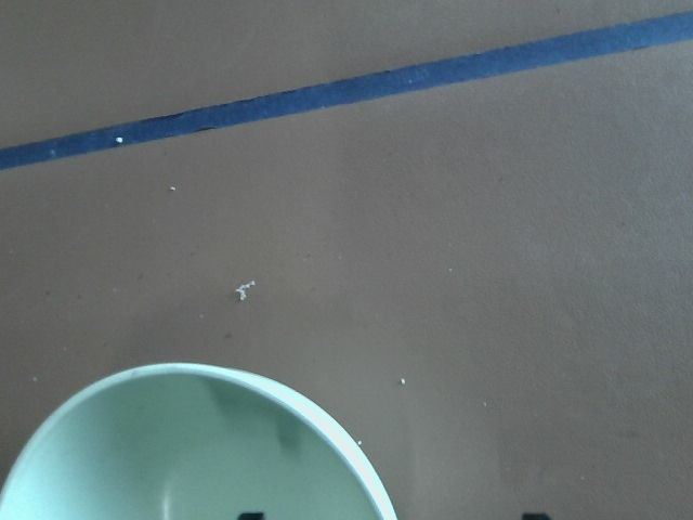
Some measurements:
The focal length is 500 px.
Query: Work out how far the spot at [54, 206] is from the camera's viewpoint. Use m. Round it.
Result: 0.23
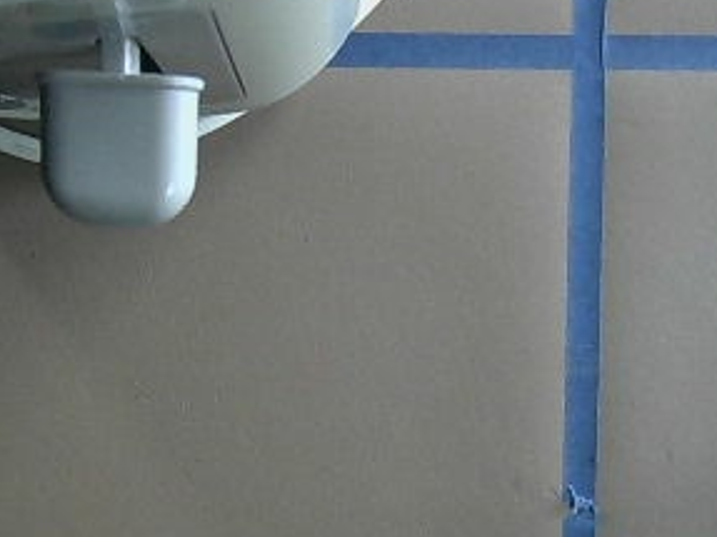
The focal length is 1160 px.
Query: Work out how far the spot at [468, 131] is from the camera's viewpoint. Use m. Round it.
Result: 0.34
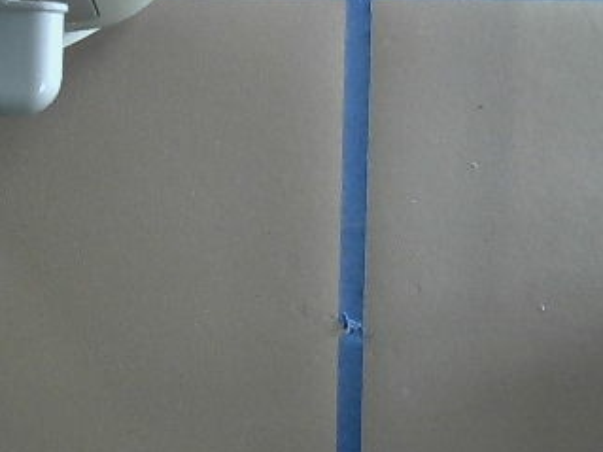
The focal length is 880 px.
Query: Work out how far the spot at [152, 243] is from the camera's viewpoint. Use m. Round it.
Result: 0.34
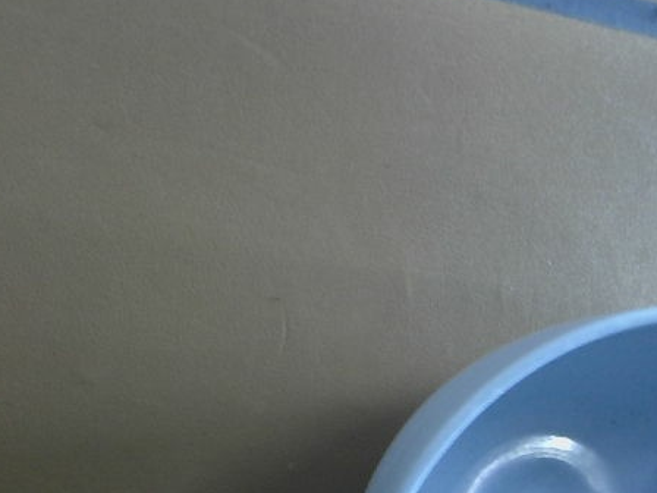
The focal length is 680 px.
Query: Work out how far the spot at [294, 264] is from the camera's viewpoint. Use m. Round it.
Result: 0.17
